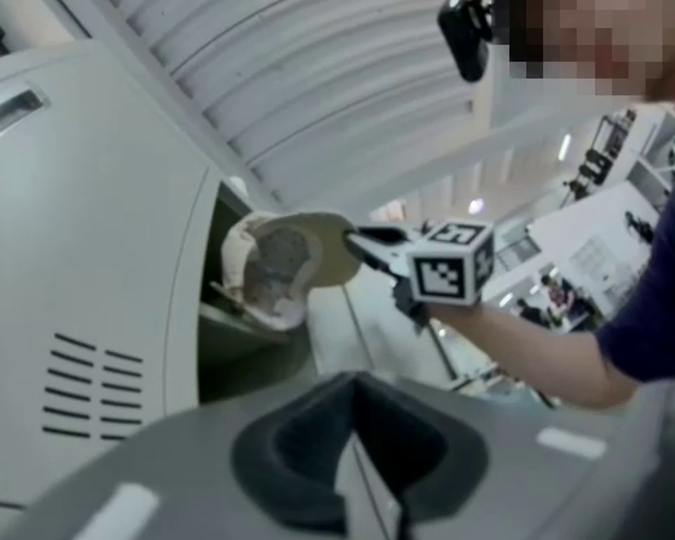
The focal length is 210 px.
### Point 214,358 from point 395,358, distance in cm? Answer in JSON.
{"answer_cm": 38.6}

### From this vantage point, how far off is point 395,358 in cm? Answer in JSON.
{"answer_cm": 38.8}

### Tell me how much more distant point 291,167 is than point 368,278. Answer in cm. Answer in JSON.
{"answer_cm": 92.9}

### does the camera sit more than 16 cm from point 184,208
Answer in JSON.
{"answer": true}

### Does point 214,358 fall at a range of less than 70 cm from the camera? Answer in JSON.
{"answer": true}

